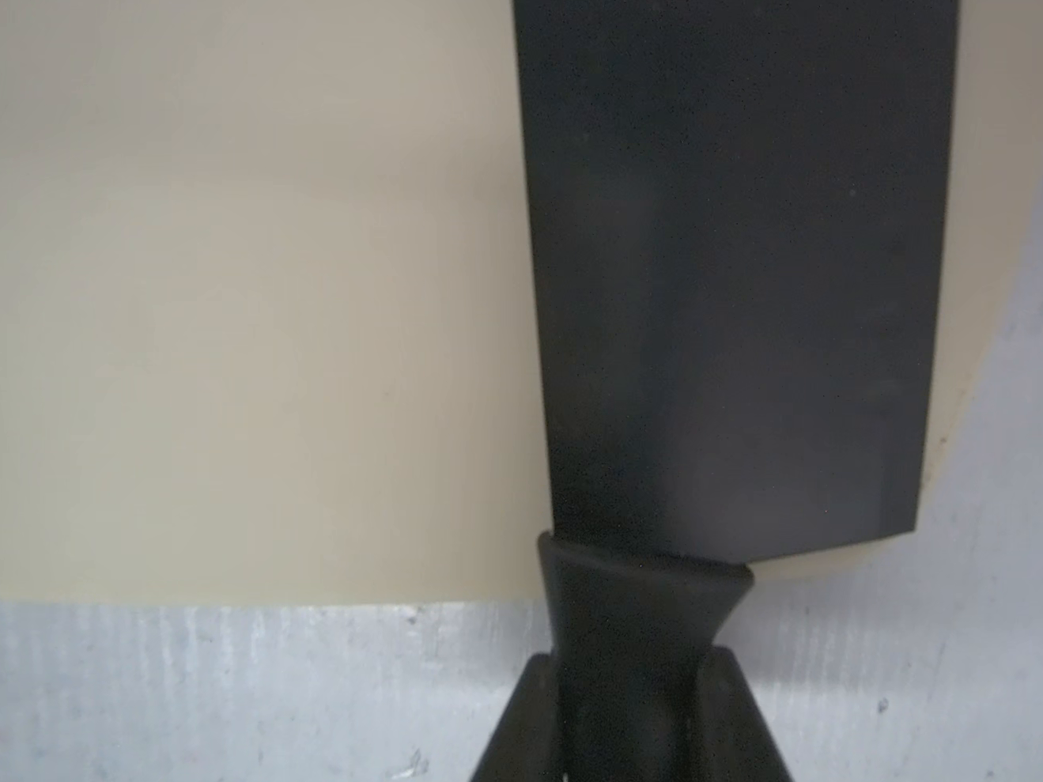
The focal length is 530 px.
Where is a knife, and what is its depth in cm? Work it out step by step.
Position in the image: (728, 199)
Edge pixels: (539, 345), (935, 345)
Apparent size = 935 - 539 = 396 px
True size ~ 7.1 cm
Distance = focal length * true size / apparent size = 530 * 7.1 / 396 = 9.5 cm
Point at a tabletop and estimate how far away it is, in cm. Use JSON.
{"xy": [120, 710], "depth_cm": 9.9}
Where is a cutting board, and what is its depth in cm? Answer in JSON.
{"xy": [120, 240], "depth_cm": 8.4}
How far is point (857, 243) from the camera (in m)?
0.091
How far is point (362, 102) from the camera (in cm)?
8.3
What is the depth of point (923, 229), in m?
0.092
